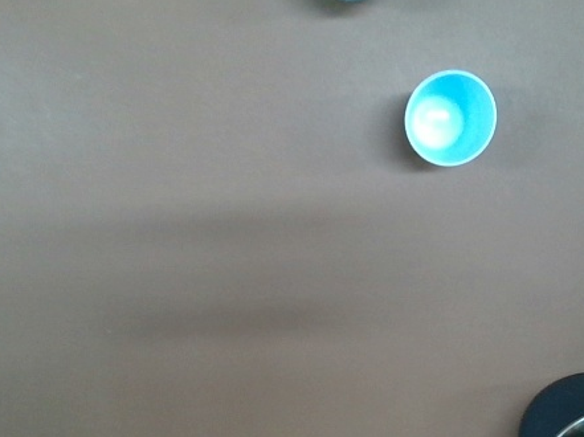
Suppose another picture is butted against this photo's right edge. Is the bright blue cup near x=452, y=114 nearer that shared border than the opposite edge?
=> Yes.
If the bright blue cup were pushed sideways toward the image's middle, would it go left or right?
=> Left.
